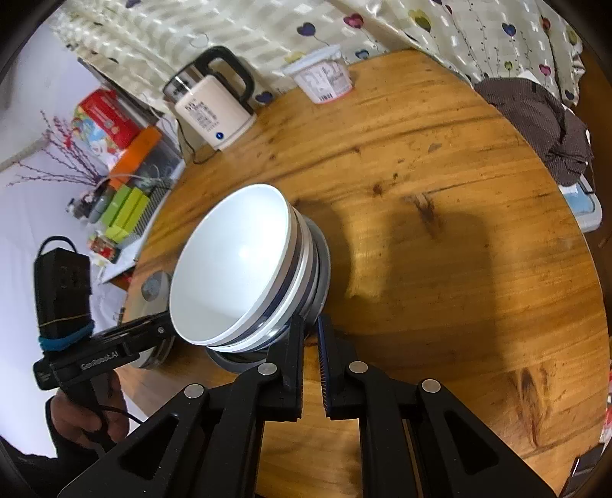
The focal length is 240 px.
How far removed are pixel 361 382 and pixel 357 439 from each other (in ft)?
0.277

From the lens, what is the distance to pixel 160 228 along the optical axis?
50.1 cm

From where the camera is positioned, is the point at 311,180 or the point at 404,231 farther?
the point at 311,180

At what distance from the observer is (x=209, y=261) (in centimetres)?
17.2

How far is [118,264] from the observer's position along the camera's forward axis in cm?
69.0

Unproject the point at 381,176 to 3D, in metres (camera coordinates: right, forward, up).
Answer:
(0.072, 0.205, 0.079)

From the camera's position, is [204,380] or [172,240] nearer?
[204,380]

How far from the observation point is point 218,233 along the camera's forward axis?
173mm

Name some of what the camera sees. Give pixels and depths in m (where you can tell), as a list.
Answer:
- white yogurt tub [323,82]: 0.314 m
- cream electric kettle [214,111]: 0.435 m
- brown cloth [536,115]
- gray plate [324,268]: 0.140 m

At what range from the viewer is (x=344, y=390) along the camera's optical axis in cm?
7.1

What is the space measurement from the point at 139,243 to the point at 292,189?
0.593 m

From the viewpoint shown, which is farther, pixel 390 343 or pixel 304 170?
pixel 304 170

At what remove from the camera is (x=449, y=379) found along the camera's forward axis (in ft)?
0.344

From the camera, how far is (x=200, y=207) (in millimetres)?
402

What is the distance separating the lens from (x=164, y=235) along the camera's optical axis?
459mm

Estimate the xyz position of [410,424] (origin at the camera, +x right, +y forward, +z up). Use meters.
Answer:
(0.036, 0.060, -0.056)

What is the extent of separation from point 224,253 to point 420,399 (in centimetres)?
15.7

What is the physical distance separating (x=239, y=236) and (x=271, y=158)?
0.225m
